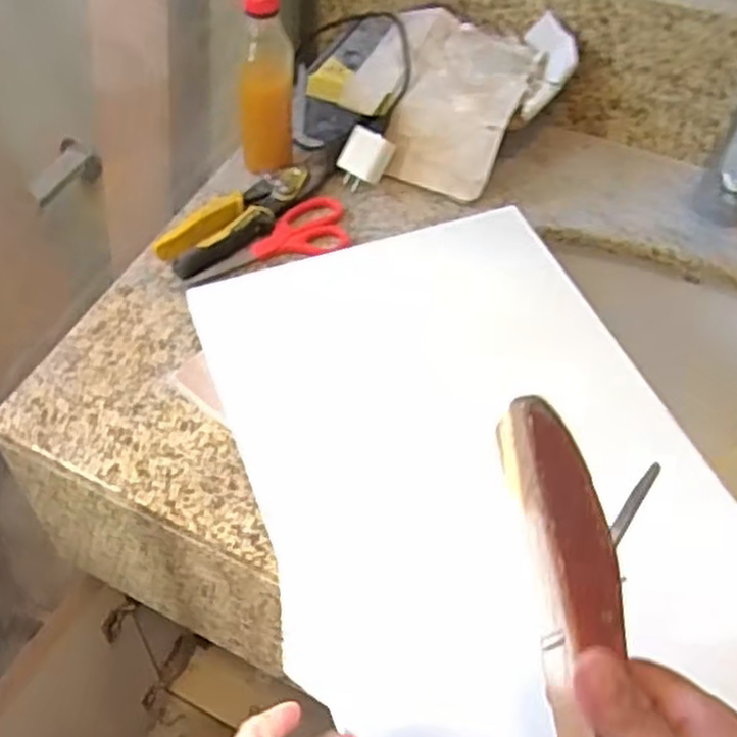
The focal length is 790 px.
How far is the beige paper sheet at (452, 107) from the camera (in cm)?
78.5
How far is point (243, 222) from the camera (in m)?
0.745
